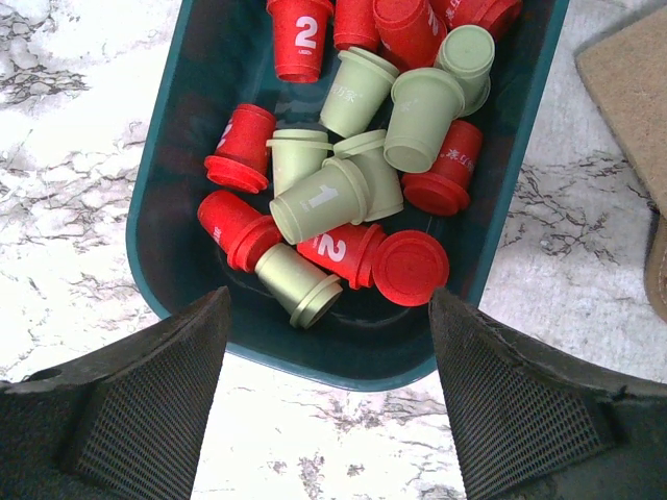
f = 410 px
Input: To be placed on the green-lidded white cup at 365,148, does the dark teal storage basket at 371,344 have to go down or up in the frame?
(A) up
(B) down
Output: A
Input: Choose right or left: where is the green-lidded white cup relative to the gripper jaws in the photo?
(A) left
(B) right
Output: B
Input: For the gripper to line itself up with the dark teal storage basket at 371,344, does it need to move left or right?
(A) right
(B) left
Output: A
